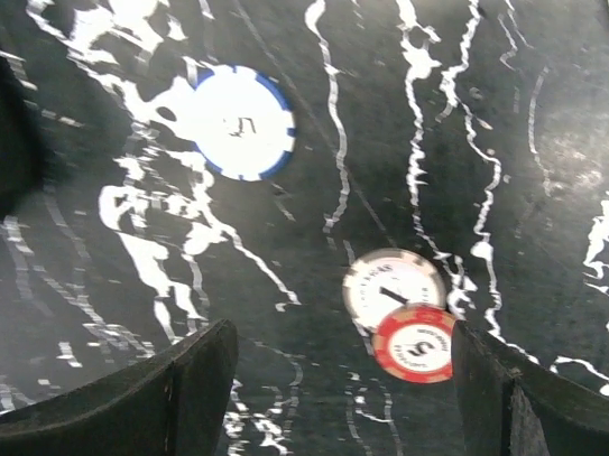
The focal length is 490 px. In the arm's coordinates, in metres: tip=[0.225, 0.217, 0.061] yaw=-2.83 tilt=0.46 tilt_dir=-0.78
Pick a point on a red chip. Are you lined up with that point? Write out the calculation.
Red chip: at (413, 344)
Spot straight below the gripper: (370, 266)
Error right in the picture ≈ 0.019 m
Error up in the picture ≈ -0.033 m
Picture right, in the arm's axes = (cos(yaw), sin(yaw)) = (cos(-2.83), sin(-2.83)) = (-0.952, -0.307)
Picture up, in the arm's axes = (-sin(yaw), cos(yaw)) = (0.307, -0.952)
Move = error right × picture right + error up × picture up = 0.019 × (-0.952, -0.307) + (-0.033) × (0.307, -0.952) = (-0.028, 0.026) m
New position = tip + move = (0.225, 0.217) + (-0.028, 0.026) = (0.197, 0.243) m
Distance to move = √((-0.028)² + 0.026²) = 0.038 m
Lined up (within 0.02 m)? 0.038 ≥ 0.02, so no
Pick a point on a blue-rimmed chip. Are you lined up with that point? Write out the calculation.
Blue-rimmed chip: at (245, 122)
Spot straight below the gripper: (370, 266)
Error right in the picture ≈ -0.045 m
Error up in the picture ≈ 0.053 m
Picture right, in the arm's axes = (cos(yaw), sin(yaw)) = (cos(-2.83), sin(-2.83)) = (-0.952, -0.307)
Picture up, in the arm's axes = (-sin(yaw), cos(yaw)) = (0.307, -0.952)
Move = error right × picture right + error up × picture up = -0.045 × (-0.952, -0.307) + 0.053 × (0.307, -0.952) = (0.059, -0.037) m
New position = tip + move = (0.225, 0.217) + (0.059, -0.037) = (0.284, 0.180) m
Distance to move = √(0.059² + (-0.037)²) = 0.070 m
Lined up (within 0.02 m)? 0.070 ≥ 0.02, so no
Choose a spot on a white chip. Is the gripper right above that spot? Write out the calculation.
White chip: at (389, 284)
Spot straight below the gripper: (370, 266)
Error right in the picture ≈ 0.008 m
Error up in the picture ≈ -0.007 m
Picture right, in the arm's axes = (cos(yaw), sin(yaw)) = (cos(-2.83), sin(-2.83)) = (-0.952, -0.307)
Picture up, in the arm's axes = (-sin(yaw), cos(yaw)) = (0.307, -0.952)
Move = error right × picture right + error up × picture up = 0.008 × (-0.952, -0.307) + (-0.007) × (0.307, -0.952) = (-0.010, 0.004) m
New position = tip + move = (0.225, 0.217) + (-0.010, 0.004) = (0.215, 0.221) m
Distance to move = √((-0.010)² + 0.004²) = 0.011 m
Lined up (within 0.02 m)? 0.011 < 0.02, so yes
